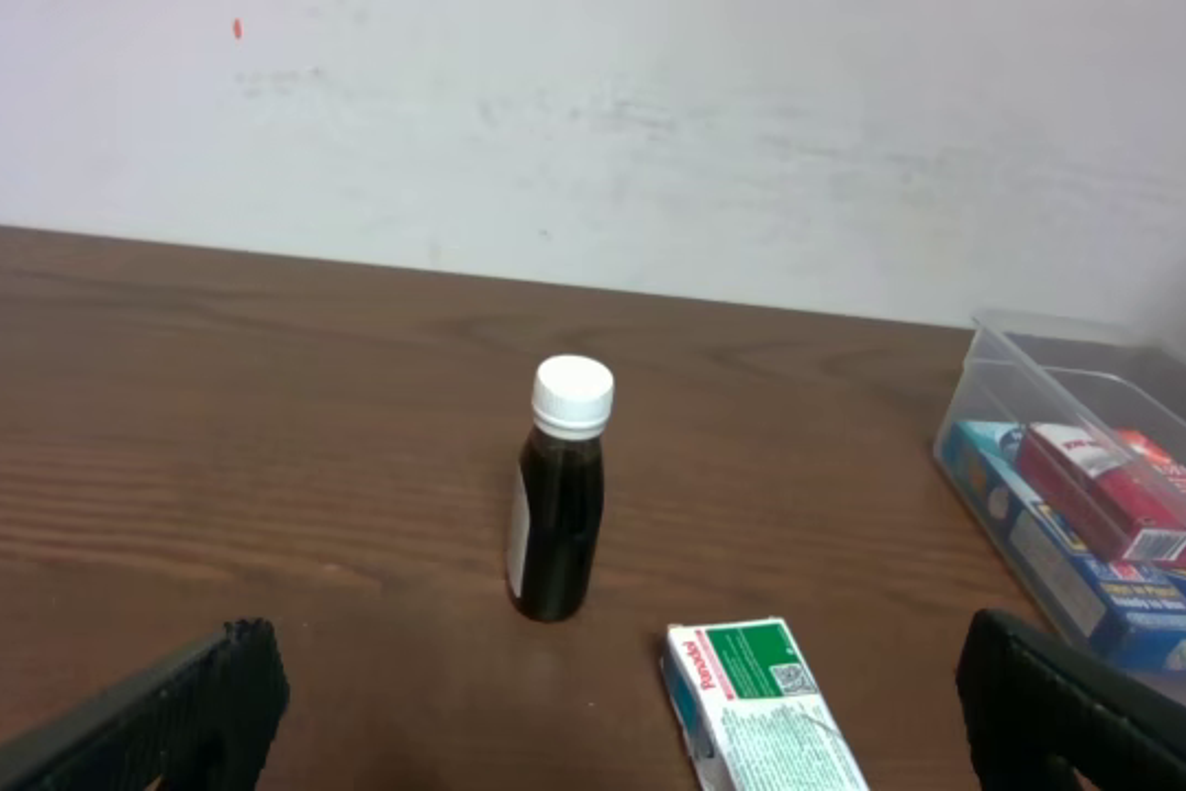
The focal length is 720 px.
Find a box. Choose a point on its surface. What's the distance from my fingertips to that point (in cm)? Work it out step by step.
Where the fingertips would meet: pixel (595, 650), depth ≈ 9.5 cm
Box: pixel (763, 737), depth ≈ 24.2 cm
Forward = object depth - fingertip depth = 24.2 - 9.5 = 14.7 cm
Right of the fingertips ≈ 5.6 cm
Down from the fingertips ≈ 8.2 cm
Total distance = √(forward² + right² + down²) = √(14.7² + 5.6² + 8.2²) = 17.7 cm
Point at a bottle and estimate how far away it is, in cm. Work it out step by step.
Pixel: (558, 506)
Edges: (516, 483), (603, 494)
Span in pixels = √((603 - 516)² + (494 - 483)²) = 88 px
Actual span ≈ 3.5 cm
Depth = focal length · actual span / span in pixels = 720 · 3.5 / 88 = 28.6 cm
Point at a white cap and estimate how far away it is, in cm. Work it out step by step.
Pixel: (572, 396)
Edges: (567, 439), (577, 356)
Span in pixels = √((577 - 567)² + (439 - 356)²) = 84 px
Actual span ≈ 3.2 cm
Depth = focal length · actual span / span in pixels = 720 · 3.2 / 84 = 27.4 cm
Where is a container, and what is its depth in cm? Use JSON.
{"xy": [1173, 622], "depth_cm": 31.6}
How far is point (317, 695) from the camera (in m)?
0.266
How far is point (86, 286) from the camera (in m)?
0.507
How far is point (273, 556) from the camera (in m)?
0.320
